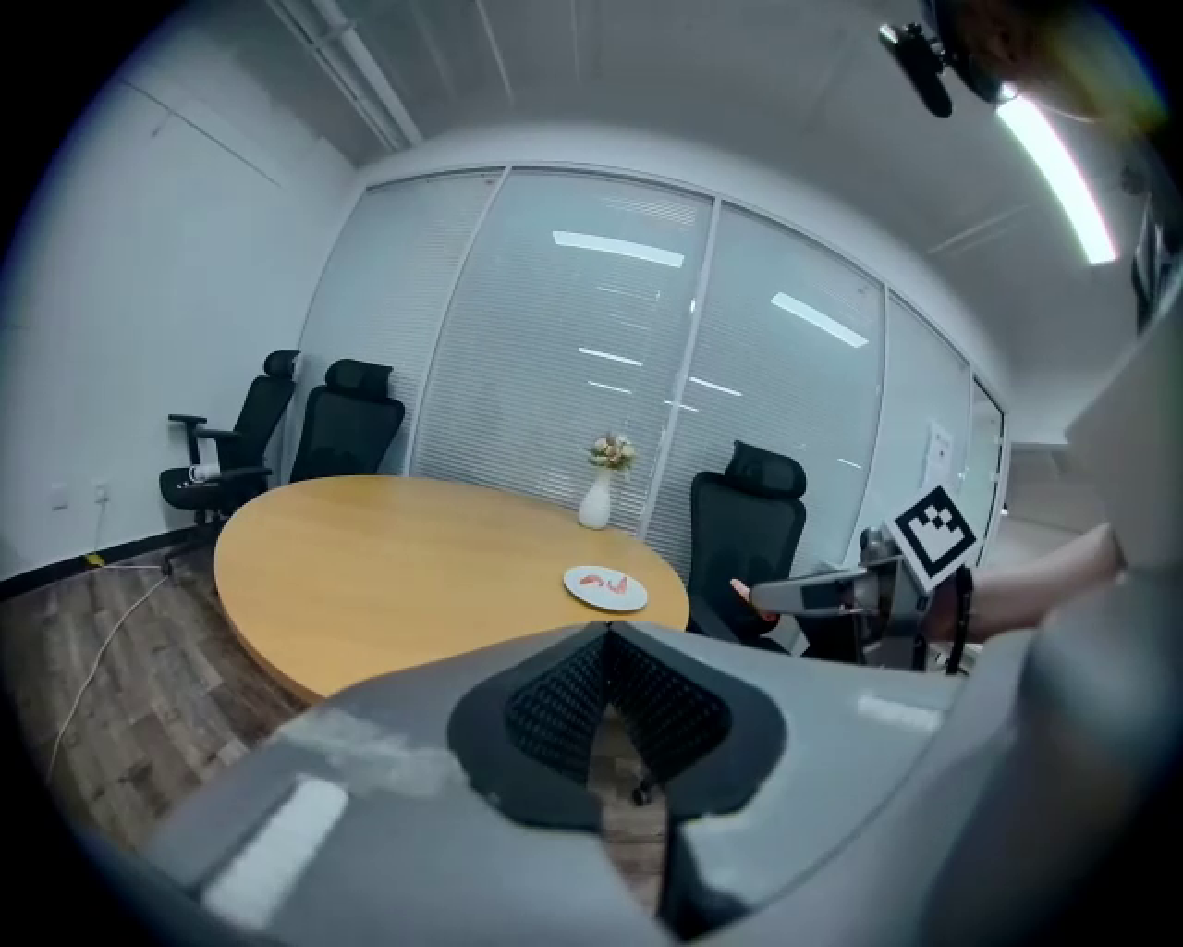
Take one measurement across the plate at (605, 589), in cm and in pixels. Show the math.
True span ≈ 15.8 cm
Edges: (562, 578), (648, 600)
Apparent span = √((648 − 562)² + (600 − 578)²) = 89 px
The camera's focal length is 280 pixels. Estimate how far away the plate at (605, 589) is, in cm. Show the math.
Distance from the camera = focal length × true span ÷ apparent span = 280 × 15.8 ÷ 89 = 49.7 cm
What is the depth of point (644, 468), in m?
1.11
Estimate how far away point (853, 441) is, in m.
1.06
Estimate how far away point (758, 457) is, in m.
0.90
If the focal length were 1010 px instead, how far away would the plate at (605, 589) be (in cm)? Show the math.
Distance from the camera = focal length × true span ÷ apparent span = 1010 × 15.8 ÷ 89 = 179.3 cm
